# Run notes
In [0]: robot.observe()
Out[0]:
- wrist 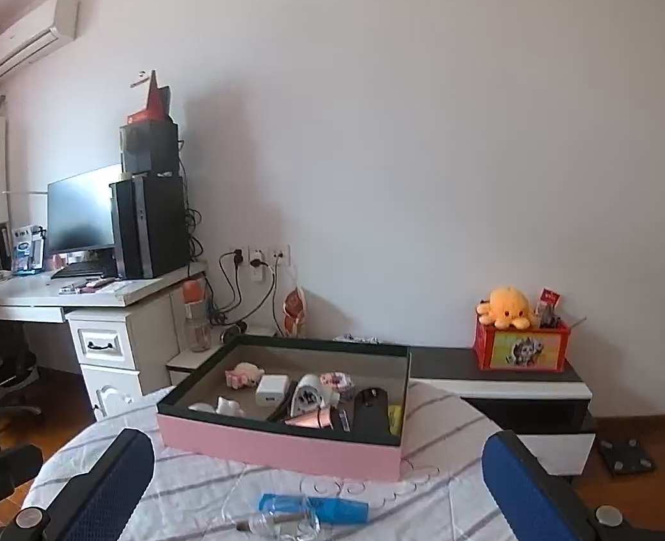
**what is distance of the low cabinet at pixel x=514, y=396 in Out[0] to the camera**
3.6 ft

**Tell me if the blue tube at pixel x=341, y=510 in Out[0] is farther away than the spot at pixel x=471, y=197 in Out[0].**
no

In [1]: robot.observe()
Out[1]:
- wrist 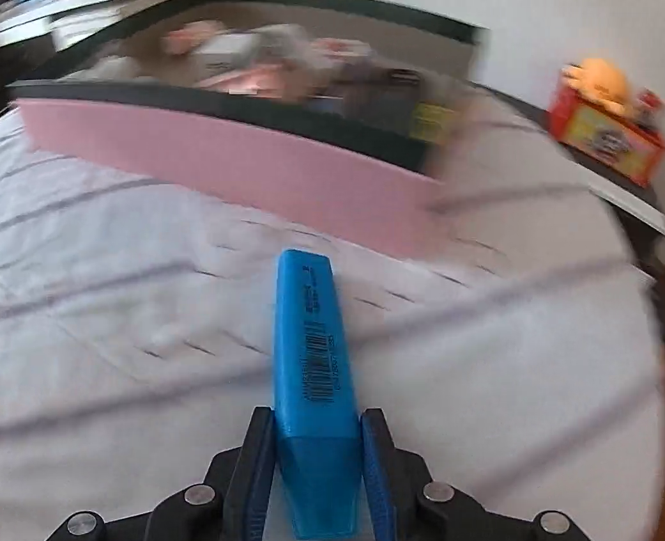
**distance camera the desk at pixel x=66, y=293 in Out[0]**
3.8 ft

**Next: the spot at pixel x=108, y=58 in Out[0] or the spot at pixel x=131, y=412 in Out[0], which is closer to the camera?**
the spot at pixel x=131, y=412 in Out[0]

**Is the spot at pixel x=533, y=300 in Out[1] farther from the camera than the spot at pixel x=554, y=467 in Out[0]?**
no

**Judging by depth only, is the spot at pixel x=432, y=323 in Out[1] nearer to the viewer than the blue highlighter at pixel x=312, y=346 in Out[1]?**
no

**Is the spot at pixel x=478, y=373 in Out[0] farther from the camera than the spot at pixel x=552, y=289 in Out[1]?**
yes

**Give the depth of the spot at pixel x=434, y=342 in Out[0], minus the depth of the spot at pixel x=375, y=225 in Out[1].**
4.4 ft

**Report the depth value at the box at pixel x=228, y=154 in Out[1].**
0.5 ft

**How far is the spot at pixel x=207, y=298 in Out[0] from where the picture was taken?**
5.3 ft

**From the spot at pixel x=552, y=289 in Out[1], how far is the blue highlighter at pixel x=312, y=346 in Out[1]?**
0.4 ft

